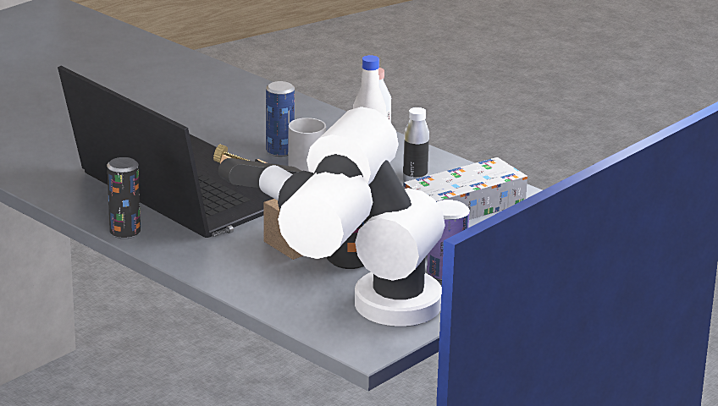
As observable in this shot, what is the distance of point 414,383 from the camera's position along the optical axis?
186.13 inches

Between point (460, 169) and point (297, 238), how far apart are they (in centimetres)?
60.5

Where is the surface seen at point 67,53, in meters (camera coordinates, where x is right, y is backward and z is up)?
(-0.607, -4.095, 0.311)

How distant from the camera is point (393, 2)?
6.977 m

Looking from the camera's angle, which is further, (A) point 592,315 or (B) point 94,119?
(B) point 94,119

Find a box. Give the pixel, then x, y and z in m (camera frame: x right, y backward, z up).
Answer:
[476, 186], at (0.206, -3.450, 0.029)

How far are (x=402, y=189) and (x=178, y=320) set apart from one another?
1976 mm

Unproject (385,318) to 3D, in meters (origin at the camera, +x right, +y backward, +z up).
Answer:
(0.042, -3.113, -0.183)

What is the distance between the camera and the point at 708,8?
7014 mm

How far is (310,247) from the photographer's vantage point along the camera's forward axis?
117.30 inches

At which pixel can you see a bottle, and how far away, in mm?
(416, 145), 3543 mm

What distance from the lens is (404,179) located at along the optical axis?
358.8 cm

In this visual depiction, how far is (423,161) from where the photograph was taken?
11.687 feet

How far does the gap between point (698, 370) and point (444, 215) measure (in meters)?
0.579

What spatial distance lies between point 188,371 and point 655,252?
183.4 cm

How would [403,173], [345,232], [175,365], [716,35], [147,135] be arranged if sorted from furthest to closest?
[716,35] → [175,365] → [403,173] → [147,135] → [345,232]

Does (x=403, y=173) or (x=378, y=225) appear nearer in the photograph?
(x=378, y=225)

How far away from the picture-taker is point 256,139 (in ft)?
12.256

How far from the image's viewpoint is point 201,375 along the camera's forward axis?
4.739 metres
